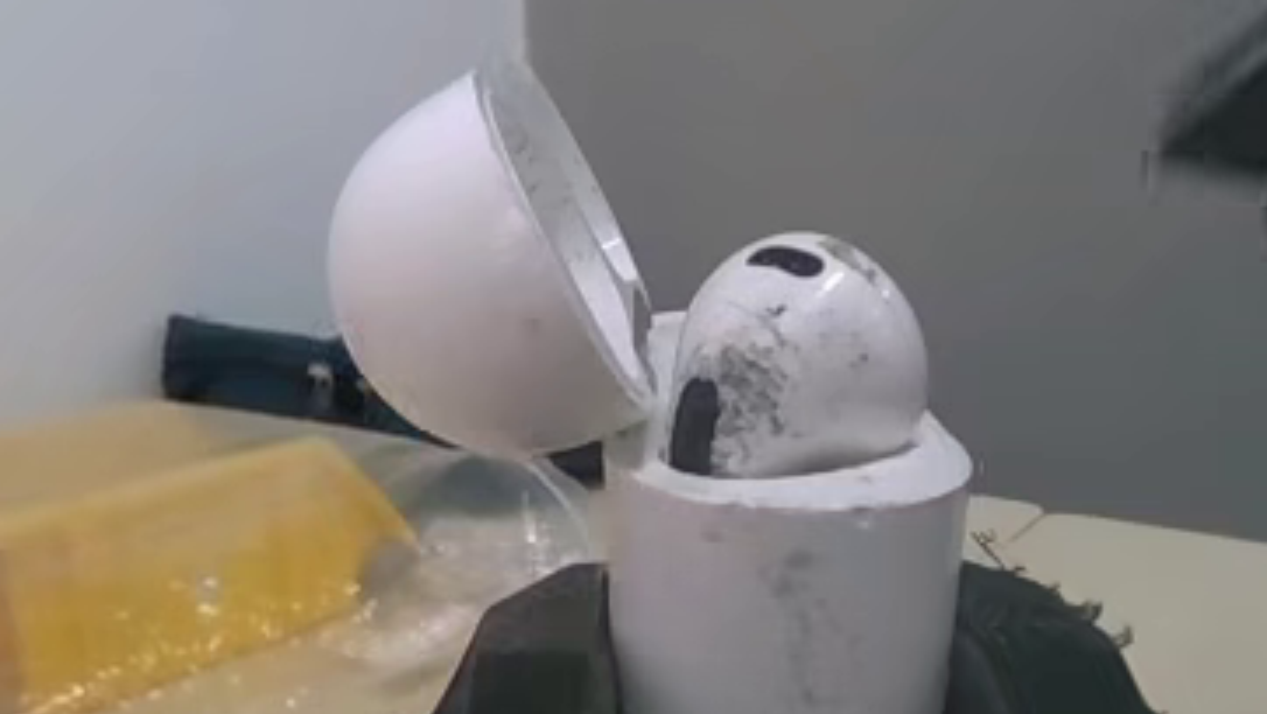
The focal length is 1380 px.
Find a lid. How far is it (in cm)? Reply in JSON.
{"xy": [491, 309], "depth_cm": 7.6}
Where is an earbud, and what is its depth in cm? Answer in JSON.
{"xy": [803, 379], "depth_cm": 7.3}
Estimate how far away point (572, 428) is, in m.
0.08
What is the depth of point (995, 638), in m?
0.08
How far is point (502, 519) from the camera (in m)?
0.57
